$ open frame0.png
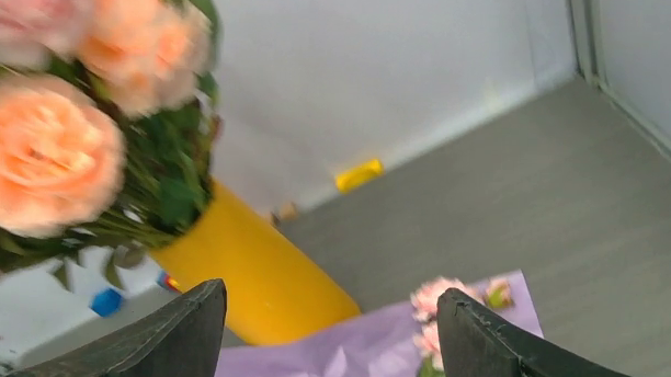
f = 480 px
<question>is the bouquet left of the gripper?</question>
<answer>yes</answer>
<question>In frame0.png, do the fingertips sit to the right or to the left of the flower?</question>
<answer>right</answer>
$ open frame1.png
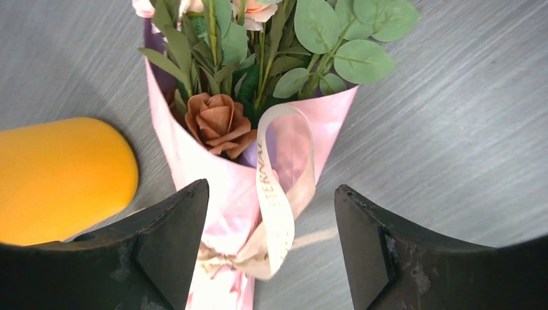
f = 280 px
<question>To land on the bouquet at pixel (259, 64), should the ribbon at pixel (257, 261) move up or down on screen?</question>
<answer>up</answer>
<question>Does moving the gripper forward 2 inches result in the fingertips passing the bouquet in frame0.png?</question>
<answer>no</answer>
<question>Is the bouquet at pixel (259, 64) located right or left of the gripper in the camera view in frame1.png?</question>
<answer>left</answer>
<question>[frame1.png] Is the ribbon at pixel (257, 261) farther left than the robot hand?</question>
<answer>yes</answer>
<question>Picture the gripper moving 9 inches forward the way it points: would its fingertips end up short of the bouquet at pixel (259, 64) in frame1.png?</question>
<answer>no</answer>
